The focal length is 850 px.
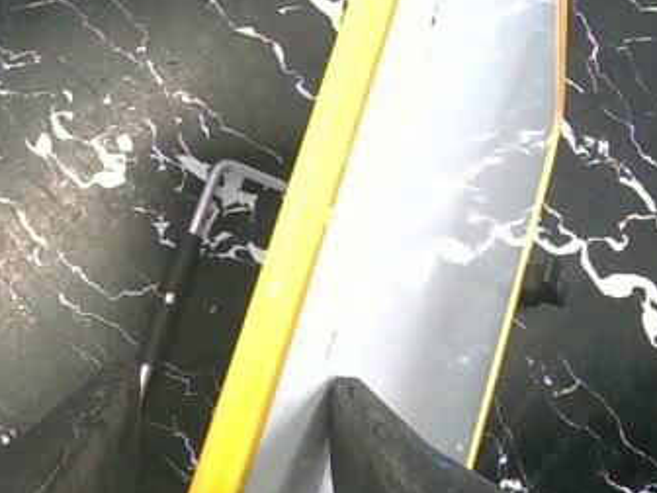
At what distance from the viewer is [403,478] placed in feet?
0.31

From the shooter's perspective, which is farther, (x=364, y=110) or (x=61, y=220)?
(x=61, y=220)

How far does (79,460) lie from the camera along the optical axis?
0.10 meters

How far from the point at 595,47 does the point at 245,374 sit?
1.270ft

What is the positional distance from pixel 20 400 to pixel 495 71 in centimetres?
22.2

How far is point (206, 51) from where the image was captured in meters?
0.37

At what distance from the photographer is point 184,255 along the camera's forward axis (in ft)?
1.17

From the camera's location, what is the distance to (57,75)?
34.8 centimetres

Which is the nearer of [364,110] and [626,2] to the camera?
[364,110]

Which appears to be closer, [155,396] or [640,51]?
[155,396]

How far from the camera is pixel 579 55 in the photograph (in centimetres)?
44.7

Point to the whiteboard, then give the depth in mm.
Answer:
(431, 202), 179 mm

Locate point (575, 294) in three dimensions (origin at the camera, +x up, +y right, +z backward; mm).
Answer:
(-24, 120, -426)

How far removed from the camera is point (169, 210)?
0.36m

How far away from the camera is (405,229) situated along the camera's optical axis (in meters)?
0.16

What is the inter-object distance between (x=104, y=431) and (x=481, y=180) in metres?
0.14

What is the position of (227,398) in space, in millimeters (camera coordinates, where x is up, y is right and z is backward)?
(-20, -14, -112)

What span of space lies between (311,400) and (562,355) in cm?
31.1
